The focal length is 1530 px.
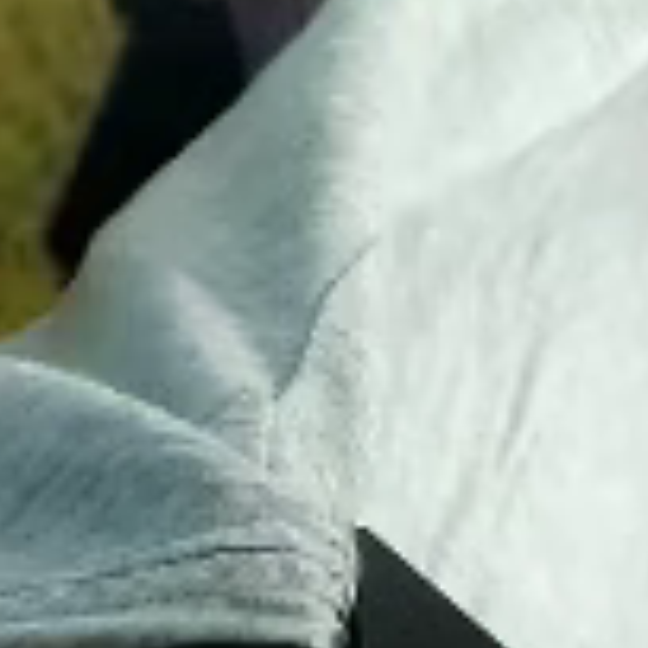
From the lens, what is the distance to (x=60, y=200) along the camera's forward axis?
330 millimetres

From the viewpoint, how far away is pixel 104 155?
342mm

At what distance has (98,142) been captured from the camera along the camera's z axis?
341 millimetres

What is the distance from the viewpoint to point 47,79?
12.98 inches

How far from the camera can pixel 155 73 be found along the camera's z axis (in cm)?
35.8

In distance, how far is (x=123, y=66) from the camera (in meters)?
0.349
